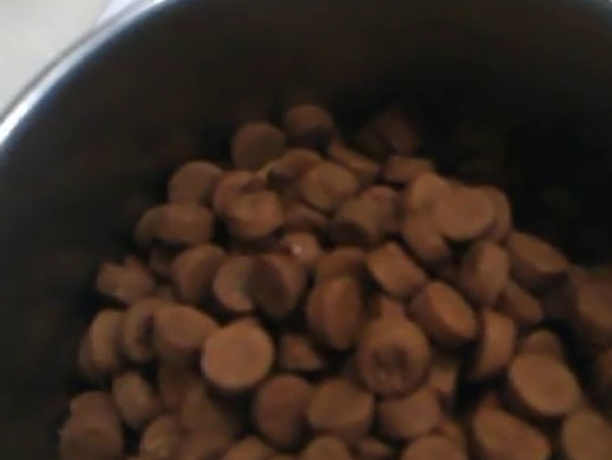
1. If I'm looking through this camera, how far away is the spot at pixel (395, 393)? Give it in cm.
Measured from the camera, the spot at pixel (395, 393) is 8.5 cm away.
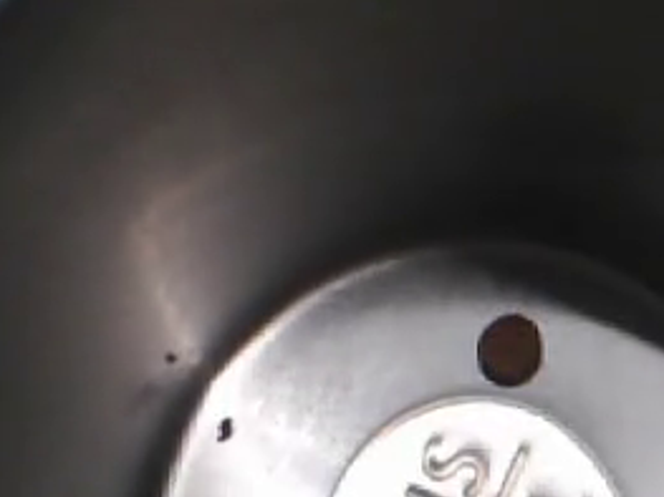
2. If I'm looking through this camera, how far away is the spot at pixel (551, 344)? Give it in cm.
Measured from the camera, the spot at pixel (551, 344) is 10.0 cm away.
